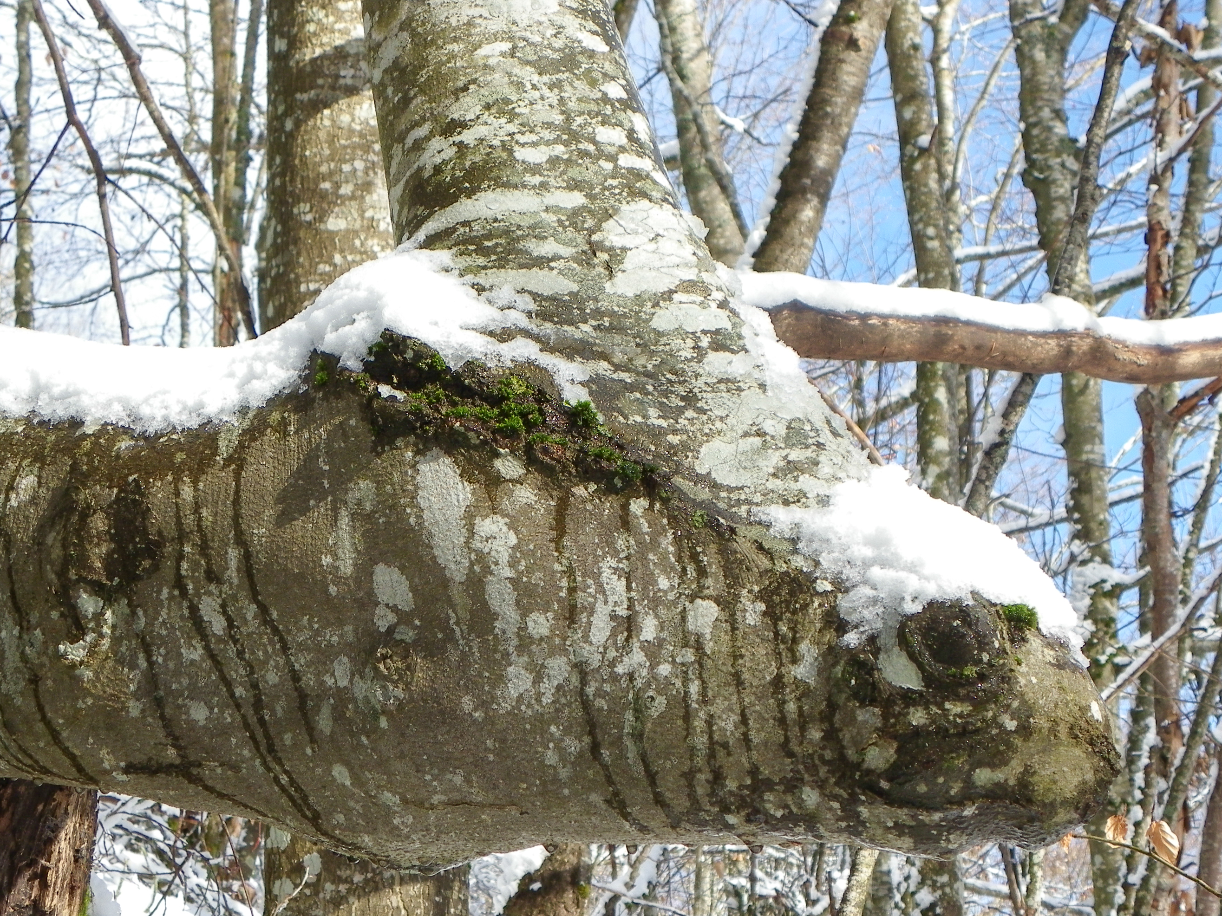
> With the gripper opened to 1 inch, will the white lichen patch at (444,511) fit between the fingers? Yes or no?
no
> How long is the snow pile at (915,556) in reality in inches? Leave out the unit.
11.1
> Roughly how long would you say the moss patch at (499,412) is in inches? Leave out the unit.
12.6
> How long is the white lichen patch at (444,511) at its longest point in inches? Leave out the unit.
4.7
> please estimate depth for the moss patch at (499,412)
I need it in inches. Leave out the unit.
47.3
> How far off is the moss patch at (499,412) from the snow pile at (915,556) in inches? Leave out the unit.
15.3
